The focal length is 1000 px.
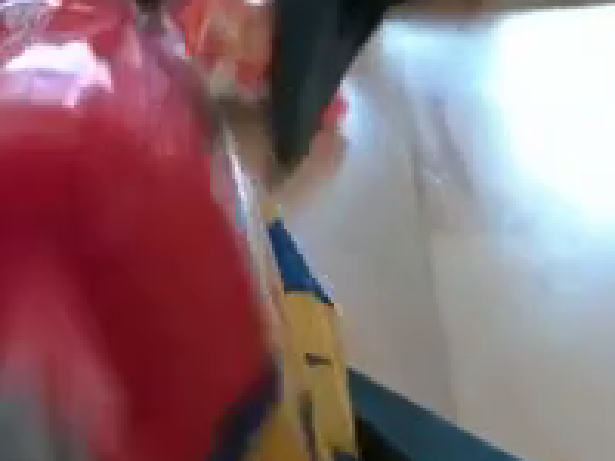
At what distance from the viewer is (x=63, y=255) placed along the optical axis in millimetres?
66

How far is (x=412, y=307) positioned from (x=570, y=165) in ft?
0.332

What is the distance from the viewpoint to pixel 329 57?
0.661ft

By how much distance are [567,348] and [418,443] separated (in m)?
0.234

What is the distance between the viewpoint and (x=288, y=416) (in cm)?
7.5

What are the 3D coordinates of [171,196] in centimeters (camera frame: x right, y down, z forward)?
(-0.9, -0.2, 6.9)

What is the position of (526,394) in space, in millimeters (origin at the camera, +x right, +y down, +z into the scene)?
(57, 45, 299)

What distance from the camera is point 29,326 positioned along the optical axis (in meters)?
0.066

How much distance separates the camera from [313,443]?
3.08 inches

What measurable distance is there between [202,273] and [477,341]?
0.830ft

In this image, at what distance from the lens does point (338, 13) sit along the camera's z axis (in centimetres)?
20.2

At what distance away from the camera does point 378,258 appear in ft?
1.143

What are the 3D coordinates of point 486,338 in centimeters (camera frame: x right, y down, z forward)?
(5.0, 3.2, 31.7)

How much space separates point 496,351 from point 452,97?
0.154m

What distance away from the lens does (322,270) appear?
34.1cm

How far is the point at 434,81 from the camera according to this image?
448mm
